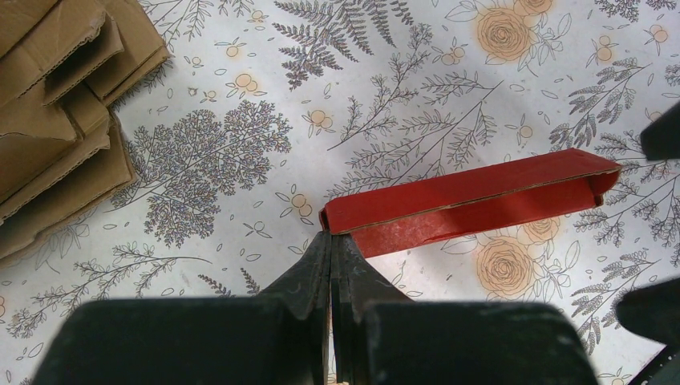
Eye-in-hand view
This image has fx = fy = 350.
(1) So how far away from us is the point at (394, 239) in this picture? Use inches. Number only.
Solution: 5.9
(2) So how far away from us is the point at (292, 232) in this picture? Use inches. Number only.
Solution: 9.1
(3) So how far away from us is the point at (155, 72) in this picture? Use inches. Number only.
Solution: 9.6
(4) So how far away from us is the point at (470, 154) in this picture? Use inches. Number only.
Solution: 9.6
(5) So how far away from us is the point at (467, 38) in this picture? Use inches. Number only.
Solution: 10.1
